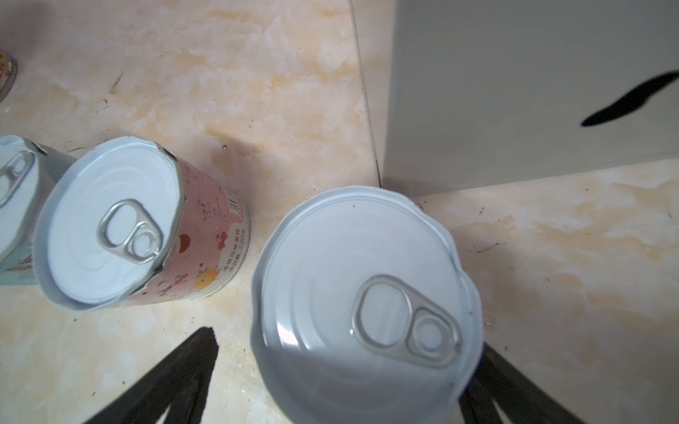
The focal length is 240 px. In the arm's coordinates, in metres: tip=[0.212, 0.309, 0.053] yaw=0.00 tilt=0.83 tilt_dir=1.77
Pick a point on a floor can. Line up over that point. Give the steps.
Floor can: pixel (366, 294)
Spot straight below the gripper: (327, 336)
Gap right in the picture ≈ 0.018 m
Gap up in the picture ≈ 0.015 m
Picture right, in the arm's axes = (cos(yaw), sin(yaw)) = (cos(0.00), sin(0.00)) = (1.000, 0.000)
Picture up, in the arm's axes = (-sin(yaw), cos(yaw)) = (0.000, 1.000)
Move = gap right × picture right + gap up × picture up = 0.018 × (1.000, 0.000) + 0.015 × (0.000, 1.000) = (0.018, 0.015) m
Goal = tip + move = (0.212, 0.309) + (0.018, 0.015) = (0.230, 0.324) m
Distance to move = √(0.018² + 0.015²) = 0.023 m
Already lined up (within 0.02 m)? 0.023 ≥ 0.02, so no
